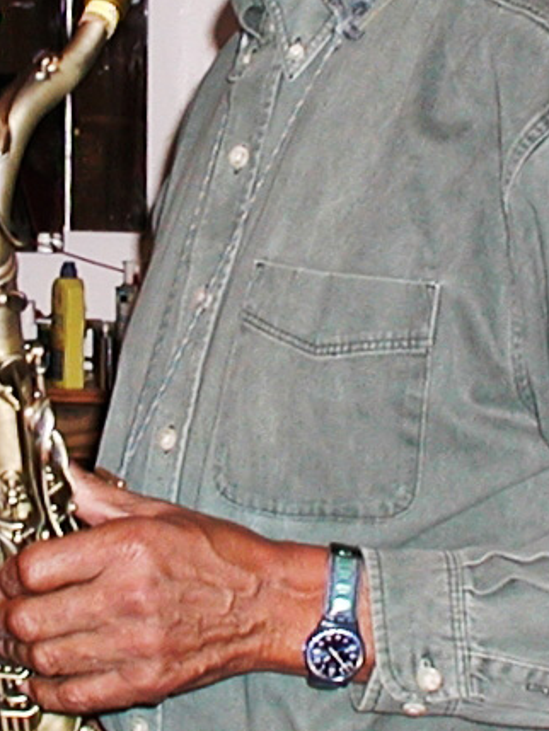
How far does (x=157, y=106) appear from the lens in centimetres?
294

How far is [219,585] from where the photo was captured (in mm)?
1092

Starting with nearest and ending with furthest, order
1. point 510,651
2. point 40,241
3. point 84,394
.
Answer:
point 510,651, point 40,241, point 84,394

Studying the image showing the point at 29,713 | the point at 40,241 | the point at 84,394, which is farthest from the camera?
the point at 84,394

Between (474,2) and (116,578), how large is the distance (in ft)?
1.60

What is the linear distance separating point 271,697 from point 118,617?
161 mm

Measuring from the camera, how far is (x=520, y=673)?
3.59 feet

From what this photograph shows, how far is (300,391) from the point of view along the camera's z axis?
1180mm

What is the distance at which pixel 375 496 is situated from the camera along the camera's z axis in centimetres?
116

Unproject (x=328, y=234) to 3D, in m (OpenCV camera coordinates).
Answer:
(0.04, -0.09, 1.21)

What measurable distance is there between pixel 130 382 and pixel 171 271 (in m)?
0.10

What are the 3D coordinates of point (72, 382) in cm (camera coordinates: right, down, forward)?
(-33, 3, 278)

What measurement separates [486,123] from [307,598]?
347 millimetres

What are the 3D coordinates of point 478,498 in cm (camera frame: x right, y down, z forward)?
(14, 9, 116)

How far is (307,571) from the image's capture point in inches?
43.5

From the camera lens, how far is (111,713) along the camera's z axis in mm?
1307

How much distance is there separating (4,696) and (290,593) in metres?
0.47

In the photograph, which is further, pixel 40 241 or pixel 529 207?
pixel 40 241

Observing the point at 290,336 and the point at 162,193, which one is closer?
the point at 290,336

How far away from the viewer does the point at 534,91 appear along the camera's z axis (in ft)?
3.69

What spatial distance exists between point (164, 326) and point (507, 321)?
32 centimetres

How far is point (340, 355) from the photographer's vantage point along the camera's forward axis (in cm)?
117
